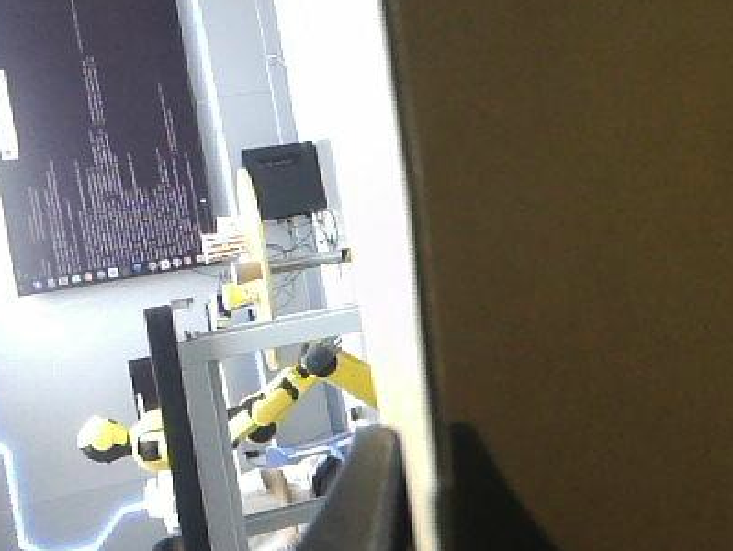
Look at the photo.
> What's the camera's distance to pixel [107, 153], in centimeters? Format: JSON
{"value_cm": 542.5}
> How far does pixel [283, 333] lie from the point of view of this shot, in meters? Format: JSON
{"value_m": 2.206}
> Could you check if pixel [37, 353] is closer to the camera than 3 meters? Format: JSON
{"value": false}
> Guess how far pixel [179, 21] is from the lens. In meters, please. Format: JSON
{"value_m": 5.446}
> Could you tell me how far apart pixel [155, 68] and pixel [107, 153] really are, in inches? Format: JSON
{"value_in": 22.5}
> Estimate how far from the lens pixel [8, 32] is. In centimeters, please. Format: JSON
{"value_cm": 525.6}
